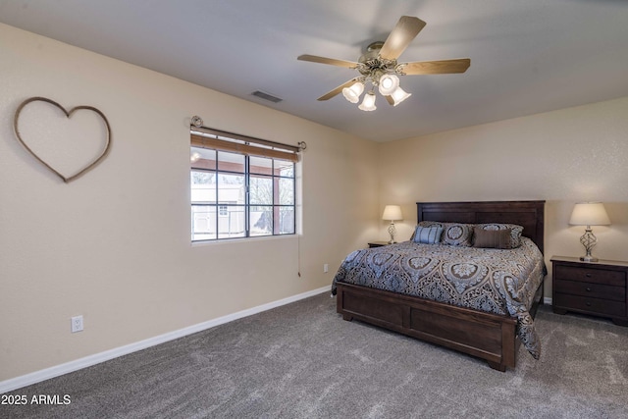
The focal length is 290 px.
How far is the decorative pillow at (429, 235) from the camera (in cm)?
400.0
